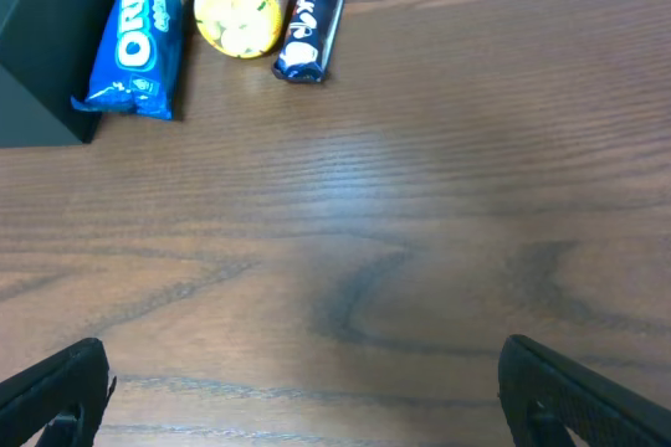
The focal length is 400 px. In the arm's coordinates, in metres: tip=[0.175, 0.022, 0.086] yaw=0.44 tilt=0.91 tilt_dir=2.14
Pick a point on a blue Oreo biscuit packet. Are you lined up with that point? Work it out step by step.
Blue Oreo biscuit packet: pixel (139, 54)
Going straight down, the gripper lands at: (332, 397)
Offset right in the image ≈ -0.112 m
Offset up in the image ≈ 0.196 m
Image right, in the arm's axes = (cos(yaw), sin(yaw)) = (cos(0.44), sin(0.44)) = (0.905, 0.426)
Image up, in the arm's axes = (-sin(yaw), cos(yaw)) = (-0.426, 0.905)
Move = offset right × image right + offset up × image up = -0.112 × (0.905, 0.426) + 0.196 × (-0.426, 0.905) = (-0.185, 0.130) m
Goal = tip + move = (0.175, 0.022) + (-0.185, 0.130) = (-0.010, 0.152) m
Distance to move = √((-0.185)² + 0.130²) = 0.226 m
Lined up (within 0.02 m)? 0.226 ≥ 0.02, so no
